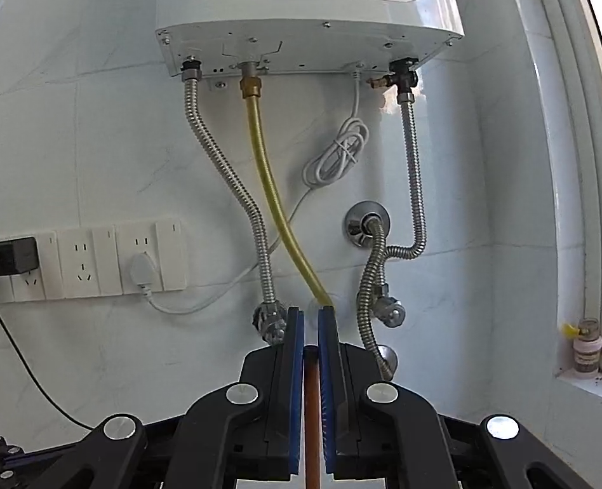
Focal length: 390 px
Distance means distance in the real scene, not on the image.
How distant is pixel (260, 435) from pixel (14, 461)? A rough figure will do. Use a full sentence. The Euclidean distance from pixel (14, 461) to pixel (260, 435) measures 17 cm.
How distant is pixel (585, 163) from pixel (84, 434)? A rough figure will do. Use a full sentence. The Euclidean distance from pixel (84, 434) to pixel (585, 163) measures 82 cm.
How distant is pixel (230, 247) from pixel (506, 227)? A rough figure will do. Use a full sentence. The Euclidean distance from pixel (506, 227) to pixel (230, 247) measures 41 cm.
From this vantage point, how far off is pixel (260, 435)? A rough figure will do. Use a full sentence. The depth at pixel (260, 435) is 7 cm.
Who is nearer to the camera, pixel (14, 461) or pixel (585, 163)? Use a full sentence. Depth-wise, of pixel (14, 461) and pixel (585, 163), the nearer is pixel (14, 461).
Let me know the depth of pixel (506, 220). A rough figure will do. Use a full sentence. The z-distance from the camera to pixel (506, 220) is 54 cm.
